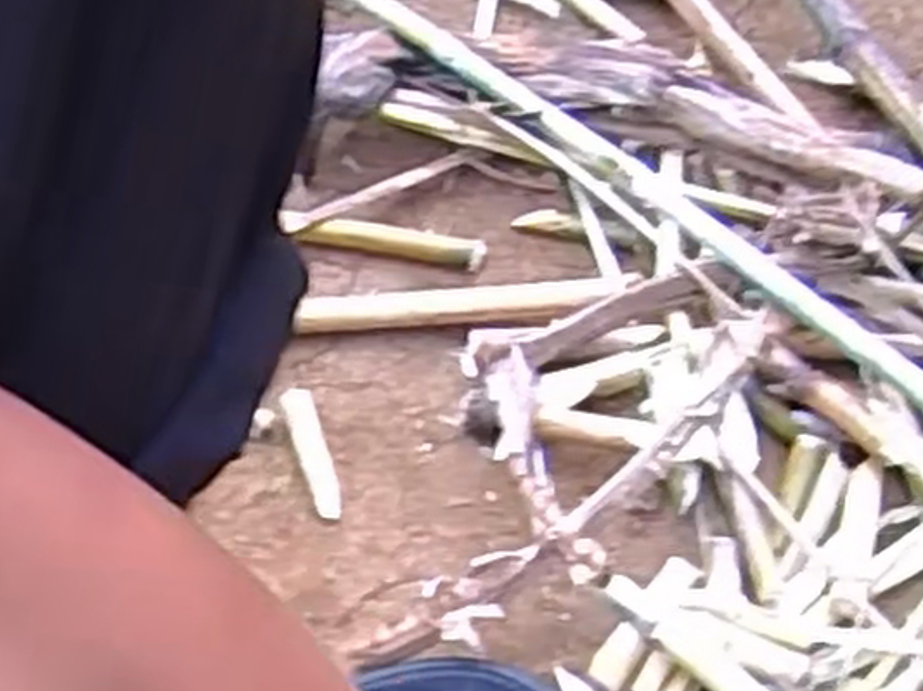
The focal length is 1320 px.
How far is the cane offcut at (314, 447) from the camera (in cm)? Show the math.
Edges: (287, 388), (337, 523)
Real size: about 6.9 cm
Size in pixels = sqrt((337 - 287)^2 + (523 - 388)^2) = 144 px
Depth = focal length * real size / size in pixels = 1320 * 6.9 / 144 = 63.2 cm
